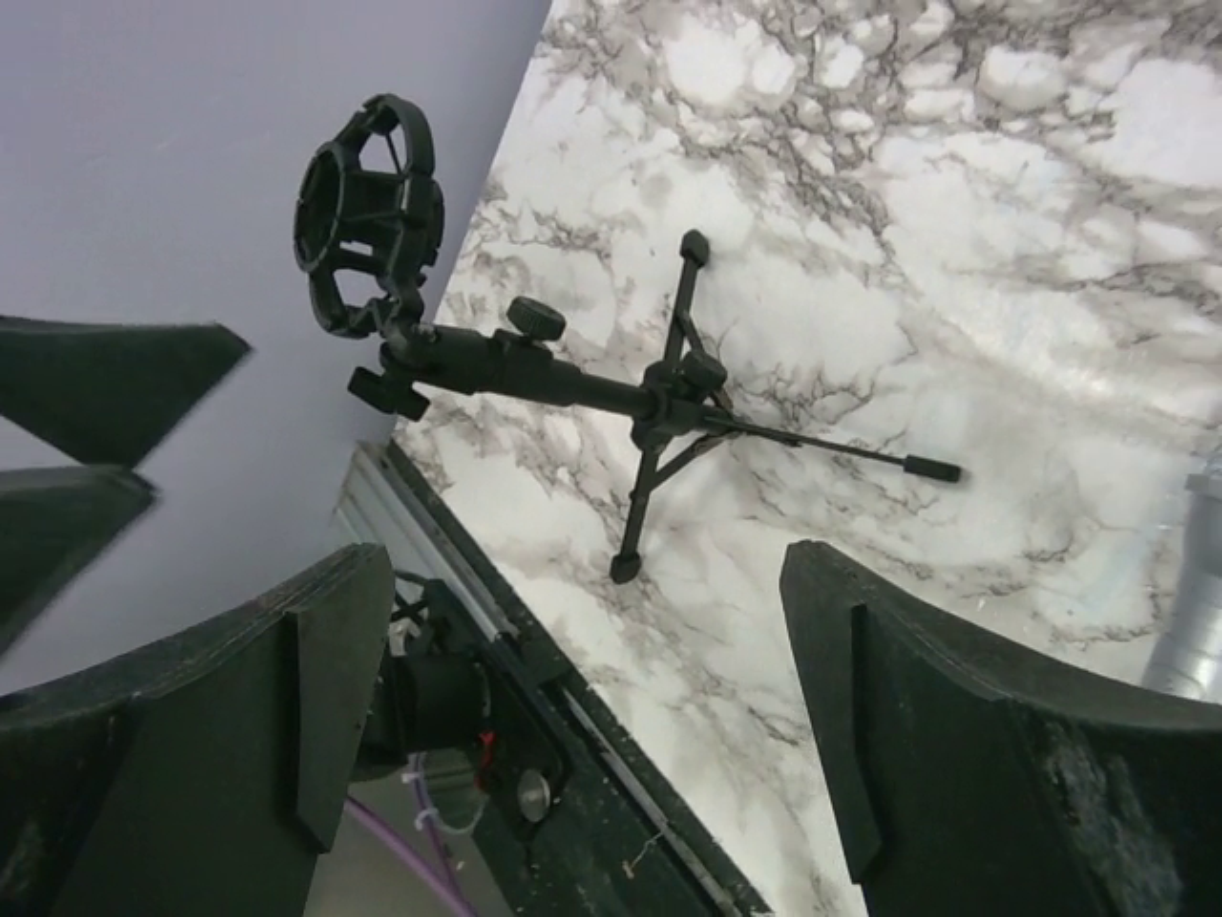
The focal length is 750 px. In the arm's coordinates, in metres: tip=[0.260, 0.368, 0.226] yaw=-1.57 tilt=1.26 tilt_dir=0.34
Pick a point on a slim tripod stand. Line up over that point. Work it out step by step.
Slim tripod stand: at (384, 211)
Going straight down, the gripper lands at: (985, 599)
Gap right in the picture: about -0.124 m
Gap up in the picture: about 0.141 m
Picture right, in the arm's axes = (cos(yaw), sin(yaw)) = (cos(-1.57), sin(-1.57)) = (0.001, -1.000)
Picture up, in the arm's axes = (-sin(yaw), cos(yaw)) = (1.000, 0.001)
Move = gap right * picture right + gap up * picture up = -0.124 * (0.001, -1.000) + 0.141 * (1.000, 0.001) = (0.141, 0.124) m
Goal = tip + move = (0.260, 0.368) + (0.141, 0.124) = (0.401, 0.492) m
Distance to move = sqrt(0.141^2 + 0.124^2) = 0.188 m
Lined up already (within 0.02 m)? 0.188 >= 0.02, so no
